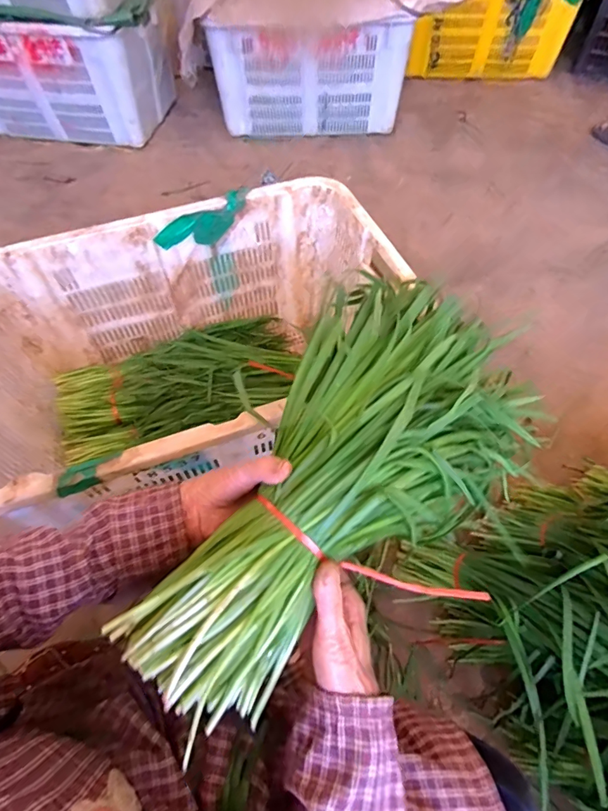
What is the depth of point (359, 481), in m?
0.32
